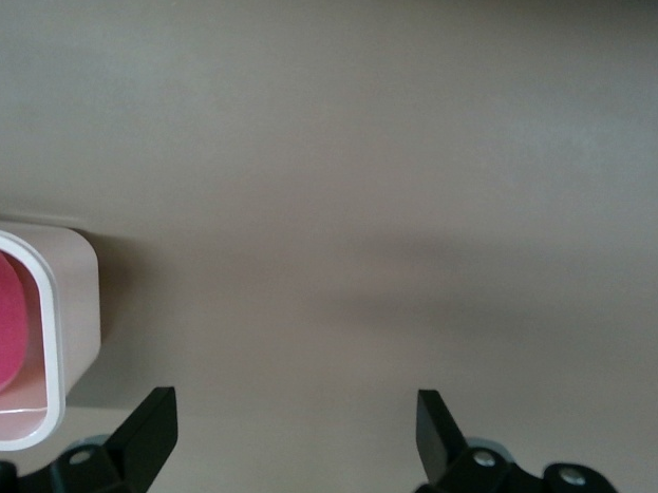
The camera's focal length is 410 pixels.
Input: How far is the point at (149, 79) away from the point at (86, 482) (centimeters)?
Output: 48.8 cm.
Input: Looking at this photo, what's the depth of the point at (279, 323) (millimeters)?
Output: 561 mm.
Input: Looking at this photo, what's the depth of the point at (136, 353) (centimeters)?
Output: 56.3 cm.
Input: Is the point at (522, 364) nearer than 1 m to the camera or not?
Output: Yep.
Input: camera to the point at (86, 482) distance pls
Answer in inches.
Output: 4.0 in.
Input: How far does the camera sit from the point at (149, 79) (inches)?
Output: 19.1 in.
